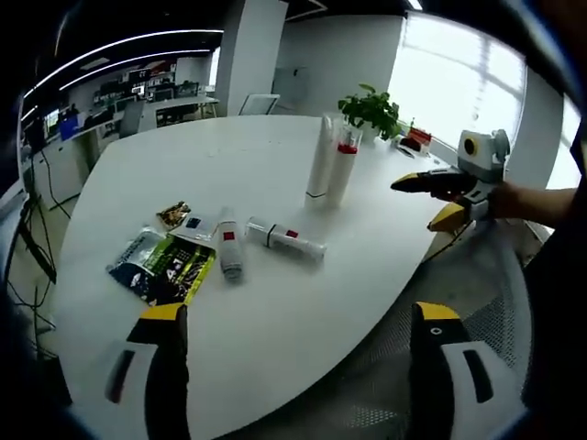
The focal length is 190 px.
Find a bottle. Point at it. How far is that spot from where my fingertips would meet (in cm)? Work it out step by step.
Where the fingertips would meet: at (294, 294), depth ≈ 12.4 cm
Bottle: at (273, 236), depth ≈ 27.5 cm
Forward = object depth − fingertip depth = 27.5 − 12.4 = 15.1 cm
Right of the fingertips ≈ -3.2 cm
Down from the fingertips ≈ -2.7 cm
Distance = √(forward² + right² + down²) = √(15.1² + (-3.2)² + (-2.7)²) = 15.7 cm
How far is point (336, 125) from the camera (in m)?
0.289
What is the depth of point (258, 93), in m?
2.527
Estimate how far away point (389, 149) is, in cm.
101.2
